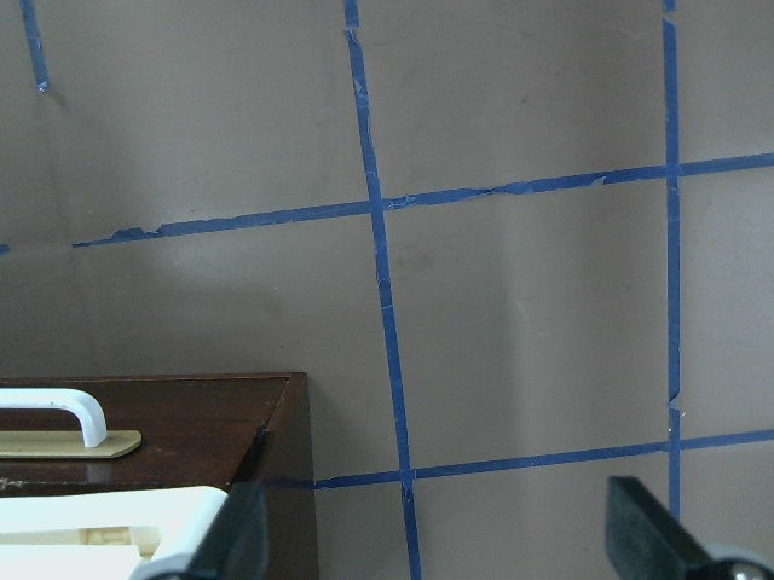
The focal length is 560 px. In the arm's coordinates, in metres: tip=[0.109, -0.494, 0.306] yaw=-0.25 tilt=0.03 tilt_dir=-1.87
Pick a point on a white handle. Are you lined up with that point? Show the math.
White handle: at (76, 401)
Where the gripper would land: (405, 307)
Gap right in the picture: about -0.184 m
Gap up in the picture: about -0.021 m
Picture right, in the arm's axes = (cos(yaw), sin(yaw)) = (cos(-0.25), sin(-0.25)) = (0.969, -0.247)
Picture up, in the arm's axes = (-sin(yaw), cos(yaw)) = (0.247, 0.969)
Move = gap right * picture right + gap up * picture up = -0.184 * (0.969, -0.247) + (-0.021) * (0.247, 0.969) = (-0.183, 0.025) m
Goal = tip + move = (0.109, -0.494) + (-0.183, 0.025) = (-0.074, -0.469) m
Length of the move = sqrt((-0.183)^2 + 0.025^2) = 0.185 m
Lined up (within 0.02 m)? 0.185 >= 0.02, so no
